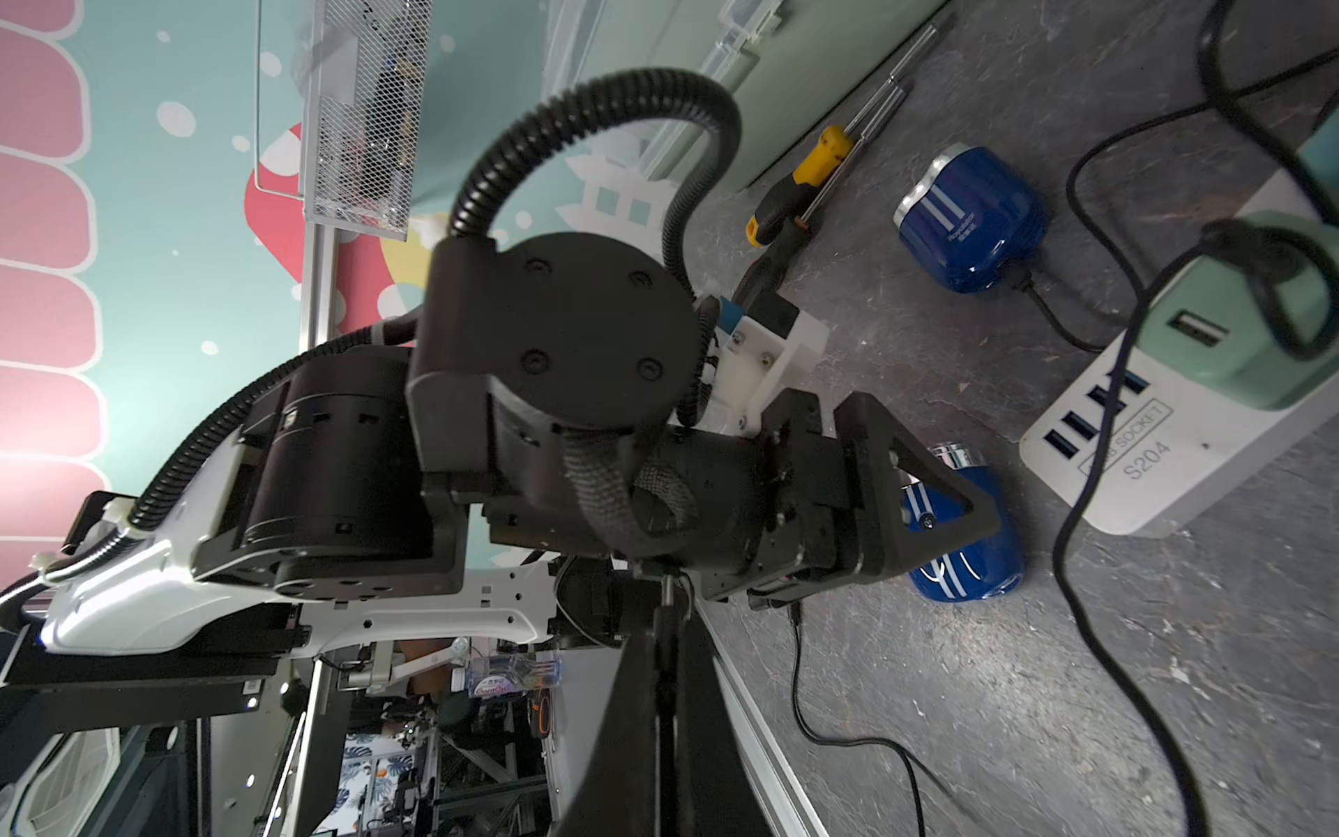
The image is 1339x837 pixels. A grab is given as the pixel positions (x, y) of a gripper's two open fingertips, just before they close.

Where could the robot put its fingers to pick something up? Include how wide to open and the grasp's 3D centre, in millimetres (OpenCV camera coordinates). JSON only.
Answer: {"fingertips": [[928, 305], [1065, 152]], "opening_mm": 86, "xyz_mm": [178, -84, 251]}

